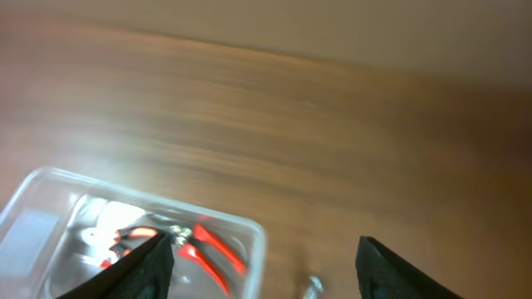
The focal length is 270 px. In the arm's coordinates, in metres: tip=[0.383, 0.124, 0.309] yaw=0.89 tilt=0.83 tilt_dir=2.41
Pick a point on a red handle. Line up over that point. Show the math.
Red handle: pixel (204, 235)
Where the gripper would land: (252, 258)
Gap right in the image ≈ -0.074 m
Gap up in the image ≈ 0.031 m
Image right, in the arm's axes = (cos(yaw), sin(yaw)) = (cos(0.89), sin(0.89)) = (0.629, 0.777)
Image up, in the arm's axes = (-sin(yaw), cos(yaw)) = (-0.777, 0.629)
Move = gap right · image right + gap up · image up = -0.074 · (0.629, 0.777) + 0.031 · (-0.777, 0.629) = (-0.071, -0.038) m
Goal = tip + move = (0.383, 0.124) + (-0.071, -0.038) = (0.312, 0.086) m
Distance to move = √((-0.071)² + (-0.038)²) = 0.081 m
Lined up to begin with (within 0.02 m)? 0.081 ≥ 0.02, so no
